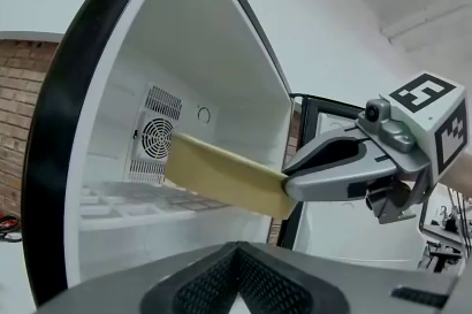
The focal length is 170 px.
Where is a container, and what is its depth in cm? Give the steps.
Position in the image: (220, 176)
Endpoints: (168, 155), (294, 204)
Apparent size = sqrt((294 - 168)^2 + (204 - 155)^2) = 135 px
Actual size: about 13.4 cm
Distance from the camera = focal length * actual size / apparent size = 170 * 13.4 / 135 = 16.9 cm
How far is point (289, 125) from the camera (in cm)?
39.1
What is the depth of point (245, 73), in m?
0.298
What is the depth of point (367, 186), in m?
0.134
